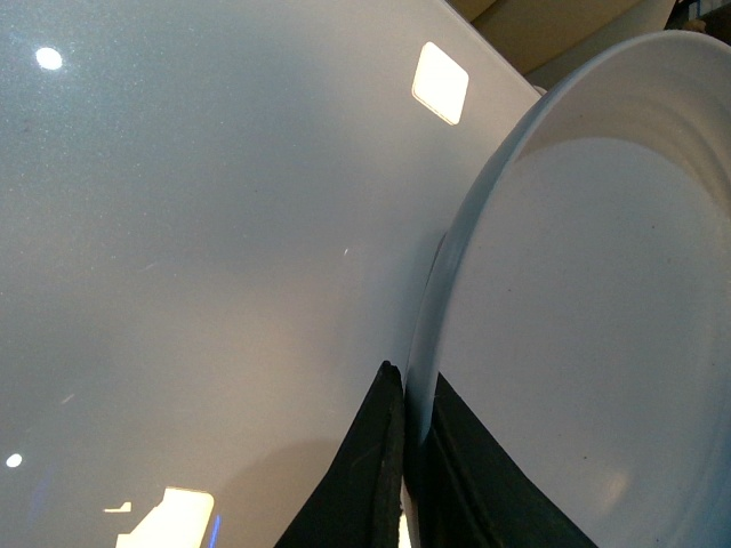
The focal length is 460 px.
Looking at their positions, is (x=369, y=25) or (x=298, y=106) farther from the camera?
(x=369, y=25)

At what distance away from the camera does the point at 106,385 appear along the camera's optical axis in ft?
0.975

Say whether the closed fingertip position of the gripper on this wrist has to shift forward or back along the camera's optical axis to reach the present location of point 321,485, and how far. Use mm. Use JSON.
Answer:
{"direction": "back", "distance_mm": 36}

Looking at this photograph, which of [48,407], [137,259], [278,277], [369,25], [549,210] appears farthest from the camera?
[369,25]

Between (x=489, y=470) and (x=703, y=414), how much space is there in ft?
0.525

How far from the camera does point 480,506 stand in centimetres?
6.3

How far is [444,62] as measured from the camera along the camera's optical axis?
0.528m

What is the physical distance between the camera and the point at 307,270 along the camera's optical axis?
15.53 inches

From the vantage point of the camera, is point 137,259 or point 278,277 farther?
point 278,277

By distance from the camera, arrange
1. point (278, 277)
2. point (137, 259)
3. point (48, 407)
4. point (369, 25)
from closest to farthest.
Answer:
1. point (48, 407)
2. point (137, 259)
3. point (278, 277)
4. point (369, 25)

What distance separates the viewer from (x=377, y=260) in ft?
1.438

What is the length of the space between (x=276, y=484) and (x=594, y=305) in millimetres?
297

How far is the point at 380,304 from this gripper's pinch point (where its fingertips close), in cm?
33.3

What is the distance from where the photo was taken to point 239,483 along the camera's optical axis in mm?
339

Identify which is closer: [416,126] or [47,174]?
[47,174]

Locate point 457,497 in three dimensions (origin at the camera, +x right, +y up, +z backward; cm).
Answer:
(1.3, -3.1, -6.5)

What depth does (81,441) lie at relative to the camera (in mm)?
285

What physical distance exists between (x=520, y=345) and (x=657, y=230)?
7.5cm

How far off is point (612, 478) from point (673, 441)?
3.5cm

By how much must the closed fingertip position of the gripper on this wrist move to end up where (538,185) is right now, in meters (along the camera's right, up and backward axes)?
(0.039, 0.048, -0.024)

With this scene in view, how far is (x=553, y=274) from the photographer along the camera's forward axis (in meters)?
0.133

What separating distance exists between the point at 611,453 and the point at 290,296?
0.273m

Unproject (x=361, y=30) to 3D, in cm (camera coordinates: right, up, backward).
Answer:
(-0.3, 25.4, -46.1)

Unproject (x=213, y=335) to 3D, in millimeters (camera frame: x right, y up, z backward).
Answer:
(-114, -41, -341)

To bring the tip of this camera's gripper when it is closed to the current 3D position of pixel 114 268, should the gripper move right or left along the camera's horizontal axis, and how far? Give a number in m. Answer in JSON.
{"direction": "left", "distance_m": 0.179}

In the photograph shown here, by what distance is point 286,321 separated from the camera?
0.377 meters

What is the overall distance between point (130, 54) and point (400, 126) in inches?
10.03
